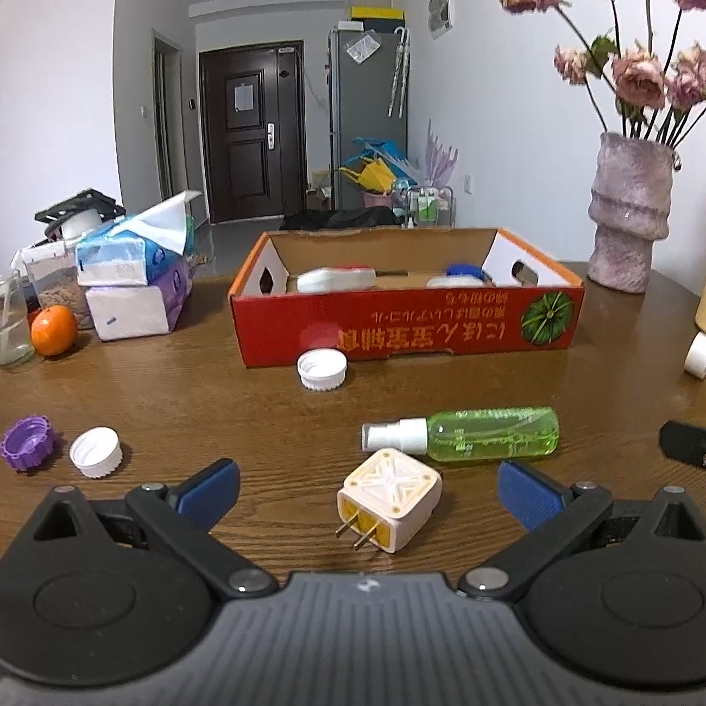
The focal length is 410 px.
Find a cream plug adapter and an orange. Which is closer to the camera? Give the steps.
Cream plug adapter: at (388, 499), depth ≈ 19.5 cm
Orange: at (54, 329), depth ≈ 36.4 cm
Depths: 19.5 < 36.4
Answer: cream plug adapter
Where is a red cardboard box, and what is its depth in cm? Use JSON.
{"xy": [405, 326], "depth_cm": 35.0}
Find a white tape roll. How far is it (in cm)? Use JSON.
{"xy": [700, 354], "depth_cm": 31.7}
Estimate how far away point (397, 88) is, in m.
2.460
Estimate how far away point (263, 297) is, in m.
0.320
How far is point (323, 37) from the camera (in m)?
3.393
